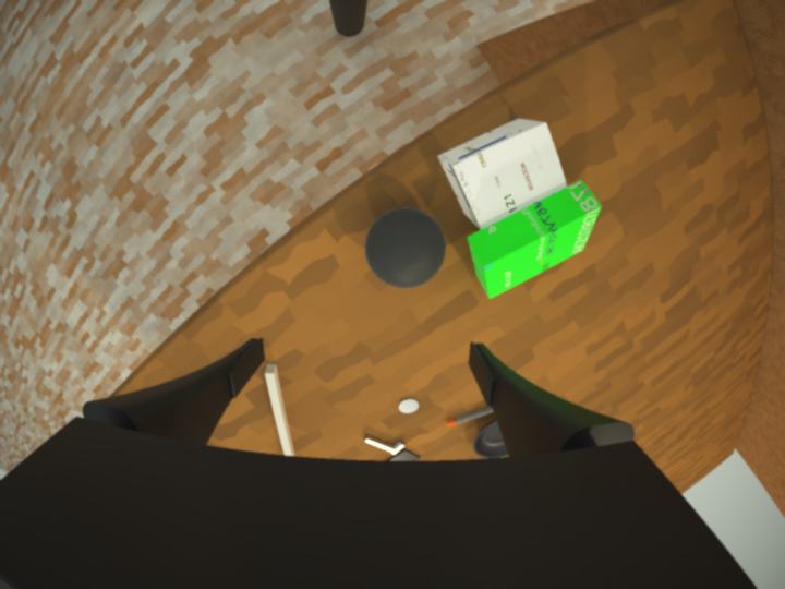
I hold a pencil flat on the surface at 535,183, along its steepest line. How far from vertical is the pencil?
Approx. 90 degrees.
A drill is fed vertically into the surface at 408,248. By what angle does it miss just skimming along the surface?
Approx. 68 degrees.
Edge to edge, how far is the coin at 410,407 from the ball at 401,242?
Approx. 0.149 m.
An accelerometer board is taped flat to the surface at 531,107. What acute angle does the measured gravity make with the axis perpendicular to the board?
Approx. 0 degrees.
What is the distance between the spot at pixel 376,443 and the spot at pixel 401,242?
Approx. 0.254 m.
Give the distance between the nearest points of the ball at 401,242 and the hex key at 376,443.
Approx. 0.201 m.
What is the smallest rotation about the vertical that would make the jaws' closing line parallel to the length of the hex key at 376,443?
Approx. 37 degrees.
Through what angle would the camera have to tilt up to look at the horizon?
Approx. 61 degrees.
